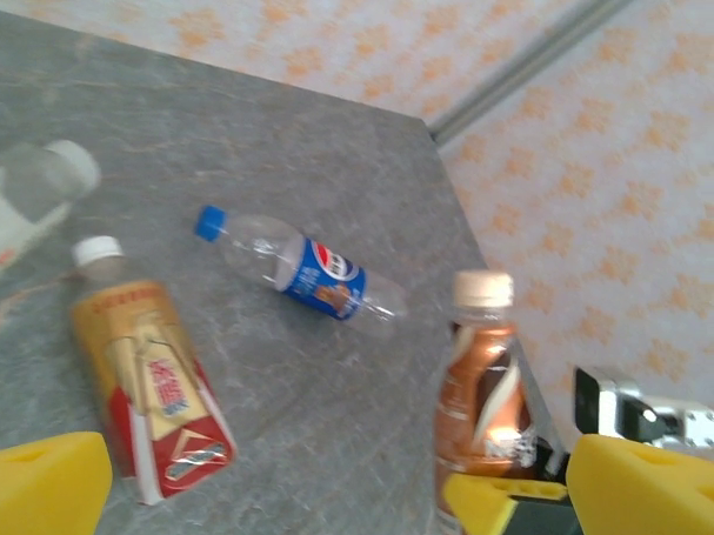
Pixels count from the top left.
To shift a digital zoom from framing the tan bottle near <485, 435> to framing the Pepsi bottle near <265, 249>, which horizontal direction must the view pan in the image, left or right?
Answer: Left
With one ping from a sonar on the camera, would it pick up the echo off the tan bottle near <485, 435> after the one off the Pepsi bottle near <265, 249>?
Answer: No
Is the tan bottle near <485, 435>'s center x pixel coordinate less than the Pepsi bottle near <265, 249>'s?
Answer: No
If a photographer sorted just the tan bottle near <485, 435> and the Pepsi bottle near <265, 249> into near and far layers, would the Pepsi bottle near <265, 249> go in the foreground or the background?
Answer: The background
